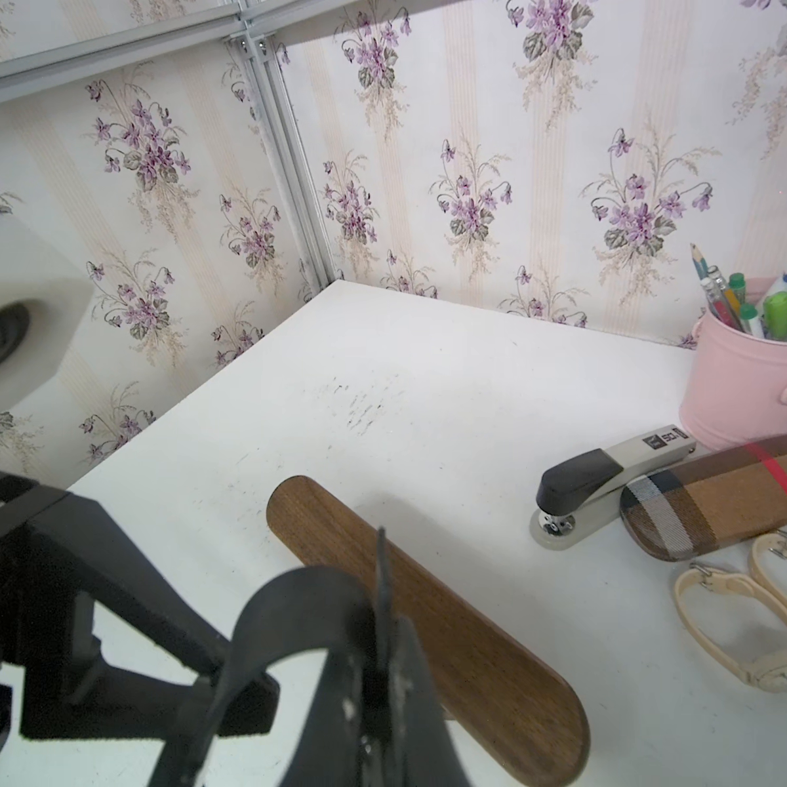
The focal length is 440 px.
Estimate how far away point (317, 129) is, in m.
0.704
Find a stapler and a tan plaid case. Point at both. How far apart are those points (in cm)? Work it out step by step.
Stapler: pixel (578, 493), depth ~ 33.2 cm
Tan plaid case: pixel (704, 504), depth ~ 32.4 cm
Offset across the image ~ 9.0 cm
Depth offset = 33.2 - 32.4 = 0.8 cm
Total distance = sqrt(offset across the image**2 + depth offset**2) = sqrt(9.0**2 + 0.8**2) = 9.0 cm
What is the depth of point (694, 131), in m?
0.424
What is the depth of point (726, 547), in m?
0.333
